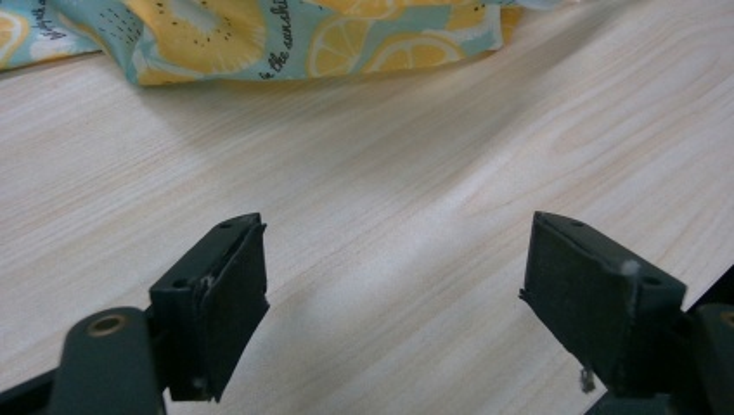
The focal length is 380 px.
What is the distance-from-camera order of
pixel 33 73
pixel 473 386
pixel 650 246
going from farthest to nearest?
pixel 33 73
pixel 650 246
pixel 473 386

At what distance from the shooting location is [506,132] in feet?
0.505

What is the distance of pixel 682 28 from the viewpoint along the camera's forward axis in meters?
0.182

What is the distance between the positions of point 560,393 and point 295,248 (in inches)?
3.75

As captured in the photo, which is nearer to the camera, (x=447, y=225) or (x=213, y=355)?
(x=213, y=355)

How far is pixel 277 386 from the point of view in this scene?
11.2 centimetres

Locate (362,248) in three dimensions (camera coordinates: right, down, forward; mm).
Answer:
(-2, 14, 131)

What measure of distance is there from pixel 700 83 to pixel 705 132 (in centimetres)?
2.8

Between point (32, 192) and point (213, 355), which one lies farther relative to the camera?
point (32, 192)

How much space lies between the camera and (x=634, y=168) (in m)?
0.148

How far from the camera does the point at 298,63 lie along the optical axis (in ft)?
0.498

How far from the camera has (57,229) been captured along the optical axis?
0.433ft

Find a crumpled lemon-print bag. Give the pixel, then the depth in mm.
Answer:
(260, 33), 142 mm

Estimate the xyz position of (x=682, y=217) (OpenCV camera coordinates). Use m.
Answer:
(0.118, 0.003, 0.139)

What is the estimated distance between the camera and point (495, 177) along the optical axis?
0.145 metres

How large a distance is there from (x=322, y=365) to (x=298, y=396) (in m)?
0.011

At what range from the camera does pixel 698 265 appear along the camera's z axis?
13.1 centimetres

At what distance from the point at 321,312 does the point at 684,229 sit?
0.135 metres
